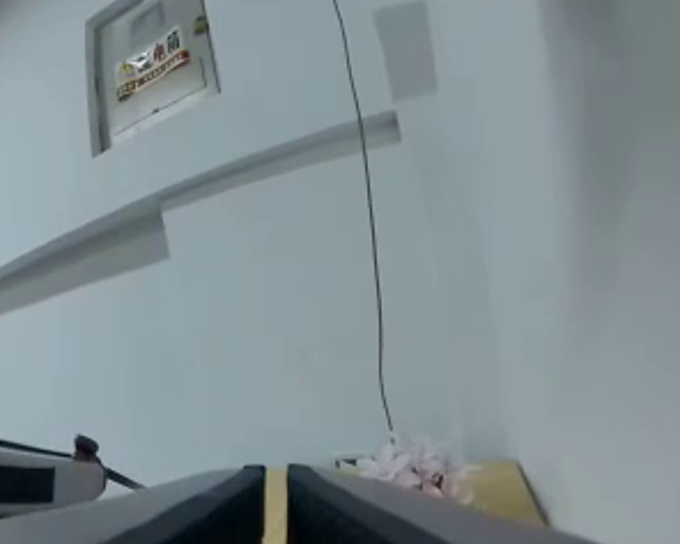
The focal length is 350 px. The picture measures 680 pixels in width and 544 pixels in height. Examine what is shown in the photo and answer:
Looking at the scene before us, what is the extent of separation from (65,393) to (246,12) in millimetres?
1535

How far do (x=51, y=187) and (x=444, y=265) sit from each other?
49.03 inches

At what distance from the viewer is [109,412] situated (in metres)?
1.060

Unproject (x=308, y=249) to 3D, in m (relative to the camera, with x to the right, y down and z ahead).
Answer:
(-0.073, -0.056, 0.831)

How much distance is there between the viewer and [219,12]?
2.680 feet

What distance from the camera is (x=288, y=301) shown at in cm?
84.1

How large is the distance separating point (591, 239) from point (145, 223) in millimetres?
1112

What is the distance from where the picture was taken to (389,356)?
0.806m

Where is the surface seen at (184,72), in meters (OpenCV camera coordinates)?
(-0.431, -0.599, 0.880)

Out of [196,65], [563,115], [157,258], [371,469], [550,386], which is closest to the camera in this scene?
[563,115]

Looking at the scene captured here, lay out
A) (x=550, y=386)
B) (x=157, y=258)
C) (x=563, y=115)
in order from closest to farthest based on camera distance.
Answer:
1. (x=563, y=115)
2. (x=550, y=386)
3. (x=157, y=258)

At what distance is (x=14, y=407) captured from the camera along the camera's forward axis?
1.179 metres

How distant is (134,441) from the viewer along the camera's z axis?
3.423 ft

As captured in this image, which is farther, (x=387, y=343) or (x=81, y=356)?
(x=81, y=356)

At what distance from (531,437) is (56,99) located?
167.2cm

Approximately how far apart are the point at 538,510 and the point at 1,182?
76.75 inches

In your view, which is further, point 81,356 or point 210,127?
point 81,356

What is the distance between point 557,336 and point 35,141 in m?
1.596

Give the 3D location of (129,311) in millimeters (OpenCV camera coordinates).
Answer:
(-701, 127, 1022)

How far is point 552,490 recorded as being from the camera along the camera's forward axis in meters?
0.444

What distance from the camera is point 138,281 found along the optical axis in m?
1.011

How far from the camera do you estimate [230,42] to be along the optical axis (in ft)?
2.651

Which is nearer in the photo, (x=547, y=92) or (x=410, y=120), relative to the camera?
(x=547, y=92)
